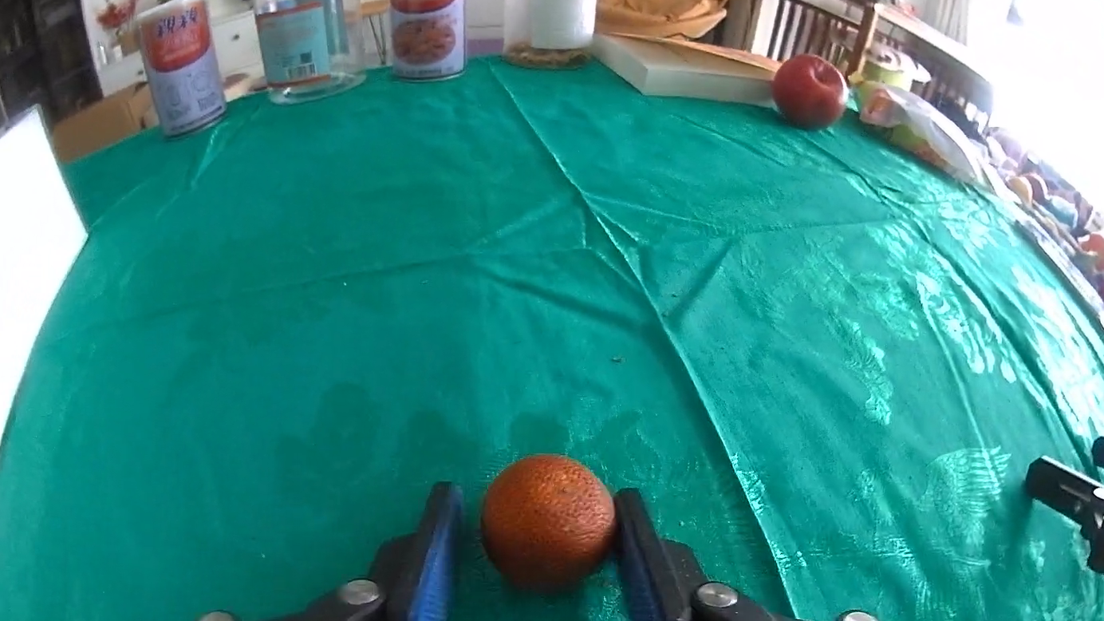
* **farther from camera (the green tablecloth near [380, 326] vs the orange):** green tablecloth
